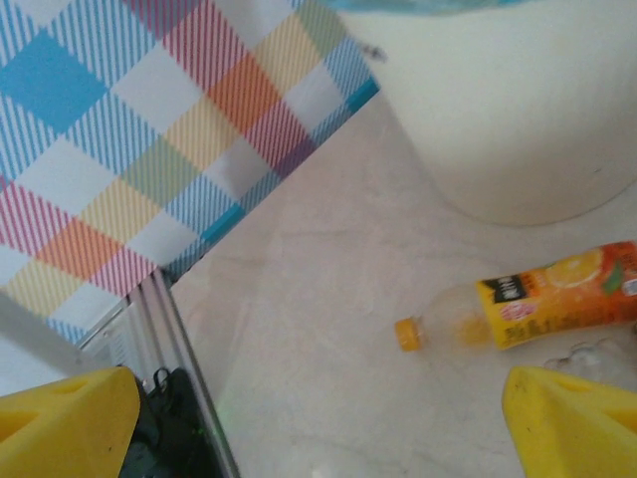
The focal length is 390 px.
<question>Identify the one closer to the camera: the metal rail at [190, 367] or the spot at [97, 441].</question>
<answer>spot at [97, 441]</answer>
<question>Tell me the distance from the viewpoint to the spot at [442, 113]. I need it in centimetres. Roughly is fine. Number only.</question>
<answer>29</answer>
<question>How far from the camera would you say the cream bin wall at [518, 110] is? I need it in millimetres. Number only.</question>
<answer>264</answer>
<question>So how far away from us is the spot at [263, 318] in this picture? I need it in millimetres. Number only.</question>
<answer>510</answer>
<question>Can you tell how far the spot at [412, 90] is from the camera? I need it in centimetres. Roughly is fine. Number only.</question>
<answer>29</answer>
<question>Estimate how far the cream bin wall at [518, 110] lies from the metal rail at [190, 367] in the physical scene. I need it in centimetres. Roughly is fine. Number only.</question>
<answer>48</answer>
